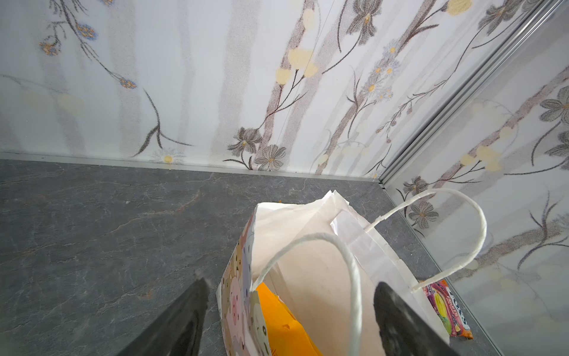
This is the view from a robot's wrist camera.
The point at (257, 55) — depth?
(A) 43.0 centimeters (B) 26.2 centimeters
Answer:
(A) 43.0 centimeters
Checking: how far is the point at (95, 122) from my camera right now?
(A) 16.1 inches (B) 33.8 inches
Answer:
(A) 16.1 inches
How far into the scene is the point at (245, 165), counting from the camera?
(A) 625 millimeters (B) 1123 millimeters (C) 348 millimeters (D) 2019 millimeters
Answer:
(A) 625 millimeters
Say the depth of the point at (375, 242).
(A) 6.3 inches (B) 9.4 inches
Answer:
(B) 9.4 inches
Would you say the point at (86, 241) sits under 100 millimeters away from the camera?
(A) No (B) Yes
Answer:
(A) No
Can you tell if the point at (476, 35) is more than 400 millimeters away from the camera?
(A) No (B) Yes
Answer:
(B) Yes
